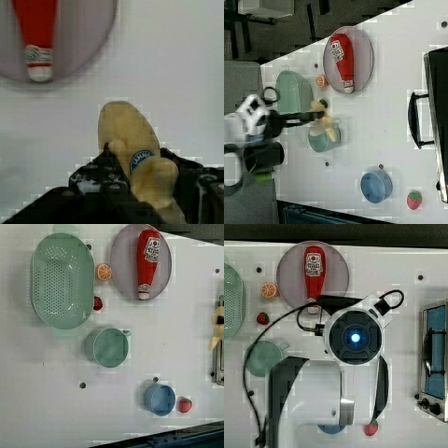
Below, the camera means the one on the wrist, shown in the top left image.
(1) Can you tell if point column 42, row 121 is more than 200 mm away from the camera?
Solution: yes
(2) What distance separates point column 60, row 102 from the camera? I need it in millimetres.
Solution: Maybe 419 mm.
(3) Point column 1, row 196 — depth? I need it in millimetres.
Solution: Roughly 421 mm from the viewpoint.
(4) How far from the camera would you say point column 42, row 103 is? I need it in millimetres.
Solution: Approximately 417 mm.
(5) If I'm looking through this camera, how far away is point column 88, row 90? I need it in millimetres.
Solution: I'd say 421 mm.
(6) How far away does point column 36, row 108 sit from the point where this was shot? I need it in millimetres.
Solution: Estimated at 416 mm.
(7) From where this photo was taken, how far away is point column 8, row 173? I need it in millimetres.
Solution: Looks like 418 mm.
